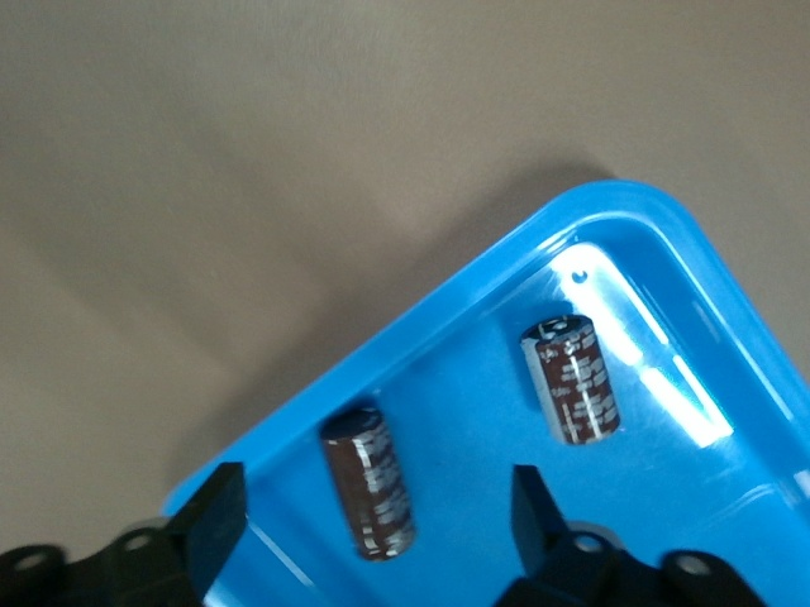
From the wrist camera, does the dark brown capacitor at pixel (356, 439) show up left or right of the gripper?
Left
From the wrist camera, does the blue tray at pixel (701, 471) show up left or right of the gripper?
Right
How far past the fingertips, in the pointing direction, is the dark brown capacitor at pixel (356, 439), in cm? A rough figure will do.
Approx. 4 cm
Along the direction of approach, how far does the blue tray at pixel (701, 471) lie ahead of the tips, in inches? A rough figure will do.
Approx. 2 in
